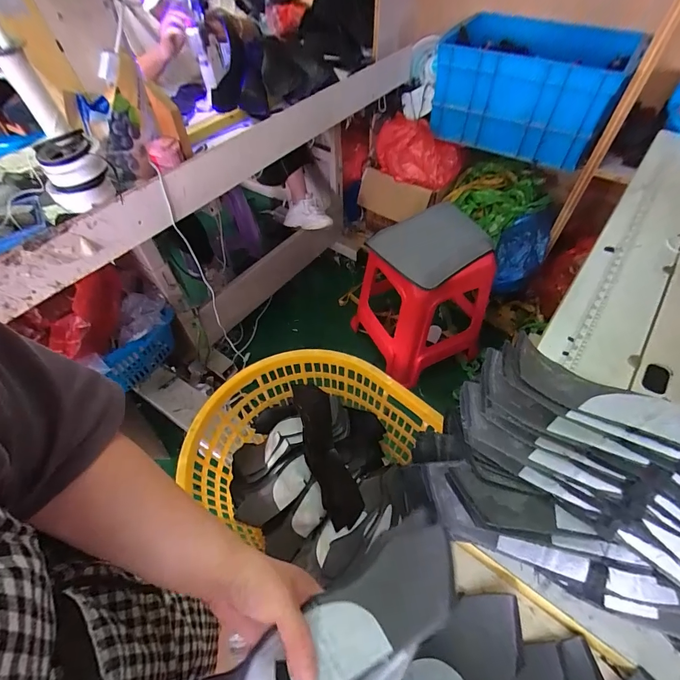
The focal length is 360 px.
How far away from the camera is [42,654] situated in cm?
18.9

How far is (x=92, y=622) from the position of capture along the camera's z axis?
284 mm

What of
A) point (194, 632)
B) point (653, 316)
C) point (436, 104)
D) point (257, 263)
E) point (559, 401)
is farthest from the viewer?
point (257, 263)

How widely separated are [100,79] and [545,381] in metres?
1.211

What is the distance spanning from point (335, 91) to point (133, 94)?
0.567 meters

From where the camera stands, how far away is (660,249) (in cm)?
66.6

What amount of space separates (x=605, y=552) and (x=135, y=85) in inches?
51.67

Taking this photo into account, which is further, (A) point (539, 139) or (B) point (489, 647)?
(A) point (539, 139)

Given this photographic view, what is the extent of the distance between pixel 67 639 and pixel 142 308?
3.132ft

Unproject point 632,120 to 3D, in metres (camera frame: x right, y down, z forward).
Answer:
(0.882, -0.662, 1.092)

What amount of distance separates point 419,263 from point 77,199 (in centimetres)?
92.5

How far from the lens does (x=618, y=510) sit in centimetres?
28.7

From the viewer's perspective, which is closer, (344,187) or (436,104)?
(436,104)

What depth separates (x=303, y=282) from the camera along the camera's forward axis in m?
1.819

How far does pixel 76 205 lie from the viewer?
735 millimetres

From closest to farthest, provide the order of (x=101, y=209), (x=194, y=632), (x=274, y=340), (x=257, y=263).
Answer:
1. (x=194, y=632)
2. (x=101, y=209)
3. (x=257, y=263)
4. (x=274, y=340)

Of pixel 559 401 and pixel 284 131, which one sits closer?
pixel 559 401

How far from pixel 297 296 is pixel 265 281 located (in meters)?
0.215

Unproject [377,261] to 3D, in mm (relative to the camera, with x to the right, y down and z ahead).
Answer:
(132, -273, 1257)

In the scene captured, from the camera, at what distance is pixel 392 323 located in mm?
1591

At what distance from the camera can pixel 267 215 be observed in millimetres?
2317

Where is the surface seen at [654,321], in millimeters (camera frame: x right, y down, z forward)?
(494, -29, 568)

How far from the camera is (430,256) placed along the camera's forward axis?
1.188m
